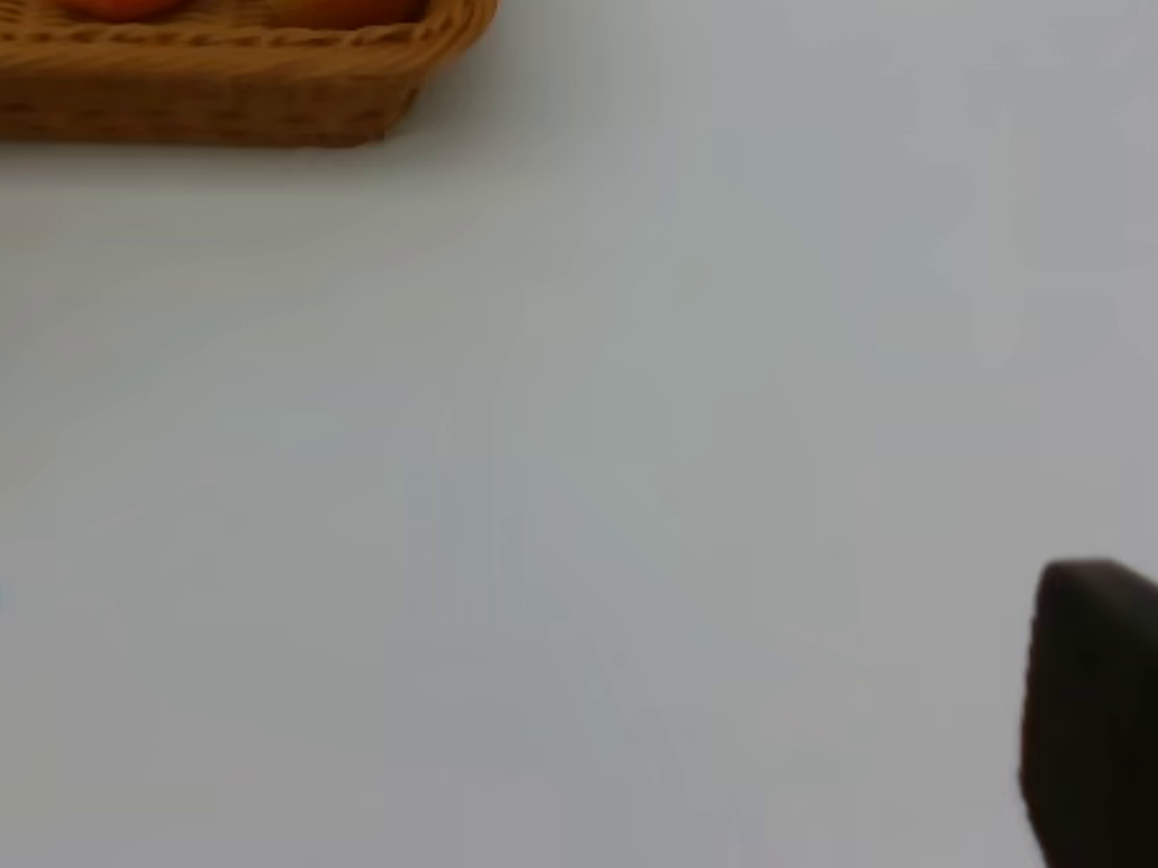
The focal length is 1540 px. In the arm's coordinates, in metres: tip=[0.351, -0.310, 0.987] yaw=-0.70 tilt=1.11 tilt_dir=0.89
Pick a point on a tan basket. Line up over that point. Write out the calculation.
Tan basket: pixel (80, 98)
Spot straight below the gripper: below the picture
Gap right in the picture ≈ -0.115 m
Gap up in the picture ≈ 0.334 m
Picture right, in the arm's axes = (cos(yaw), sin(yaw)) = (cos(-0.70), sin(-0.70)) = (0.765, -0.644)
Picture up, in the arm's axes = (-sin(yaw), cos(yaw)) = (0.644, 0.765)
Move = gap right · picture right + gap up · picture up = -0.115 · (0.765, -0.644) + 0.334 · (0.644, 0.765) = (0.127, 0.330) m
Goal = tip + move = (0.351, -0.310) + (0.127, 0.330) = (0.478, 0.020) m
Length of the move = √(0.127² + 0.330²) = 0.354 m
Lined up to begin with (within 0.02 m)? 0.354 ≥ 0.02, so no
